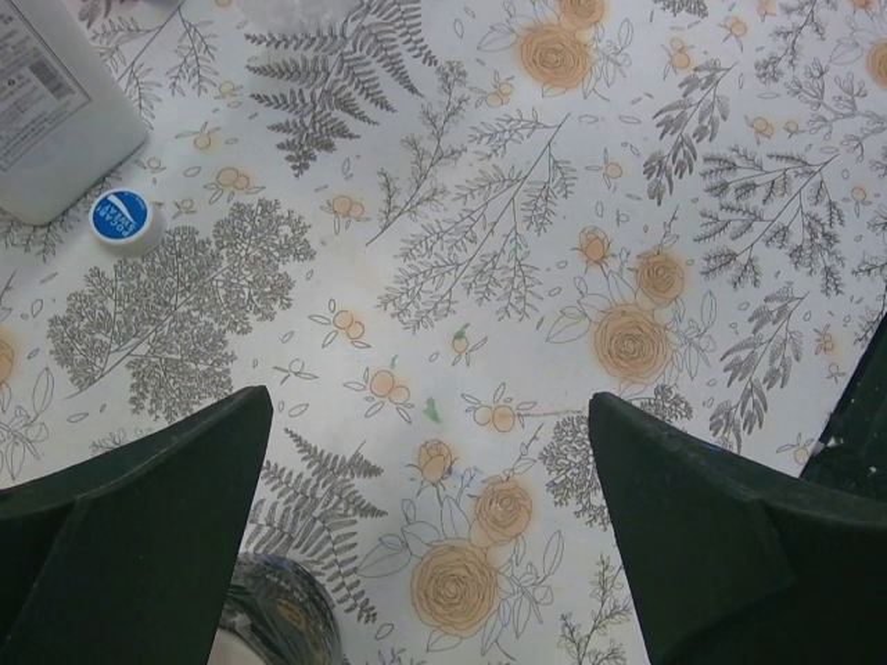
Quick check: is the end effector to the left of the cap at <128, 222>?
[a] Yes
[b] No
[b]

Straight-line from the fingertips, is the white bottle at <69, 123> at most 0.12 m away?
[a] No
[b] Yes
[a]

